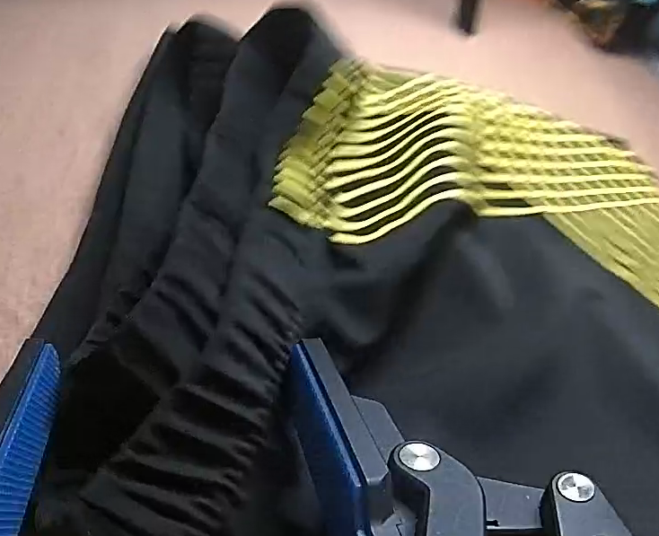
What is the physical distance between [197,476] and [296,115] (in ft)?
0.41

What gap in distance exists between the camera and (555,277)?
0.20 m

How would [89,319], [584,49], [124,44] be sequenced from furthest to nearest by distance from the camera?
[584,49], [124,44], [89,319]

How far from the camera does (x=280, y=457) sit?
12.3 cm

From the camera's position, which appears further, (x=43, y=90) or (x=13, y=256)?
(x=43, y=90)

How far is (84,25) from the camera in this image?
0.22 m

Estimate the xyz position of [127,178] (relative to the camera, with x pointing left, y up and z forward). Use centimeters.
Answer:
(6.7, 3.0, 17.3)

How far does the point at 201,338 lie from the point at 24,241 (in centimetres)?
7.5

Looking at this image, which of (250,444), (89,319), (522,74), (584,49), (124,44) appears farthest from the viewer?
(584,49)

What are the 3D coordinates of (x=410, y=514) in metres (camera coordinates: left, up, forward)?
(-0.014, -0.037, 0.078)

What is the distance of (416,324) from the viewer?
17.1 centimetres

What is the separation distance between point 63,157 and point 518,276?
0.562ft

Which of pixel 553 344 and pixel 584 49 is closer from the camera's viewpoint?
pixel 553 344

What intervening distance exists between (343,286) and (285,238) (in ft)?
0.07

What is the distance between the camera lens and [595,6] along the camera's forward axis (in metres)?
0.36

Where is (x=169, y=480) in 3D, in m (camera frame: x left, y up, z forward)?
(0.033, -0.048, 0.112)

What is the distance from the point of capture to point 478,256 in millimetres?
186

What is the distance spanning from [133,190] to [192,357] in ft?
0.22

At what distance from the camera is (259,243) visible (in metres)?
0.15

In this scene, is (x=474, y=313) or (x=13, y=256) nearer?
(x=13, y=256)

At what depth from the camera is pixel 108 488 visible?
0.11m

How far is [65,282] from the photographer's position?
15.0cm

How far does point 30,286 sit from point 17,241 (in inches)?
0.73
